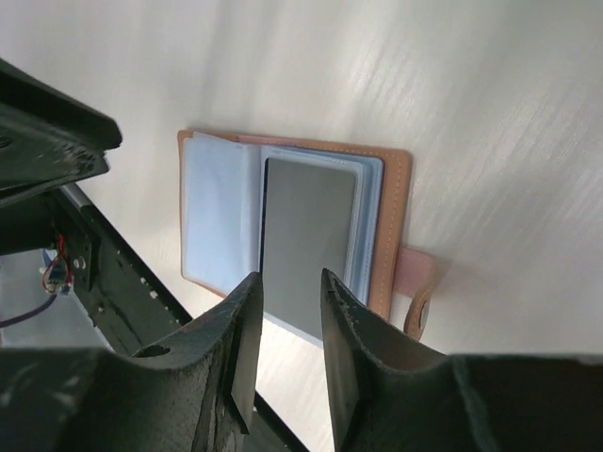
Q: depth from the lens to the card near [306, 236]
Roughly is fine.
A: 184 mm
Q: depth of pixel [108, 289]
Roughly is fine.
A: 364 mm
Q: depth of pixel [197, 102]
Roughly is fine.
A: 230 mm
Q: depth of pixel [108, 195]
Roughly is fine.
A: 335 mm
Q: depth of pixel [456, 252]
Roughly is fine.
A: 145 mm
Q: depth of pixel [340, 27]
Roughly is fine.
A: 160 mm
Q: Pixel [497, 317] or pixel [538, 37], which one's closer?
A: pixel [538, 37]
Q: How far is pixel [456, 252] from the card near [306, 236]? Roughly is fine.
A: 70 mm
